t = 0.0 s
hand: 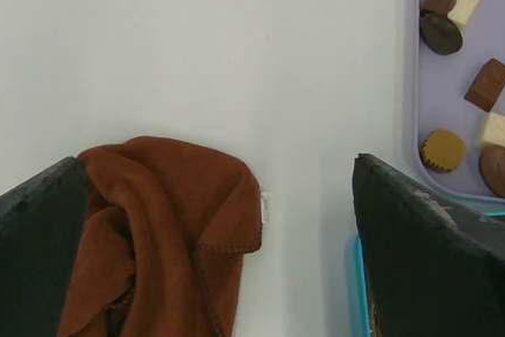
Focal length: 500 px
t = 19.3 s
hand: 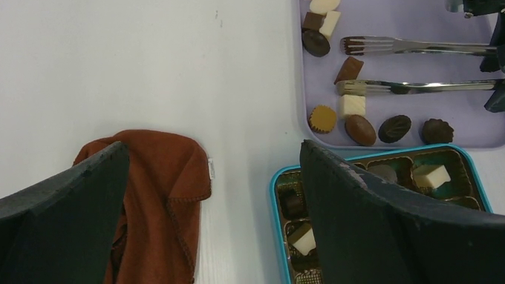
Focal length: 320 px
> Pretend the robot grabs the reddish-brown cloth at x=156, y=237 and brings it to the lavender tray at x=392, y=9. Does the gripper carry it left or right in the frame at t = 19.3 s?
right
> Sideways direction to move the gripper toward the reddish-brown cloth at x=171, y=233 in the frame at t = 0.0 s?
left
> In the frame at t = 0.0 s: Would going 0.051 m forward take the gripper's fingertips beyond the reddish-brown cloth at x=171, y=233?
no
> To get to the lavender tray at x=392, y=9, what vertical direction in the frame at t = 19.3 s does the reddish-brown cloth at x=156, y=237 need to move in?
up
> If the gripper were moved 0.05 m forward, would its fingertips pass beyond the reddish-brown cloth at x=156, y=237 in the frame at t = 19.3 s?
yes
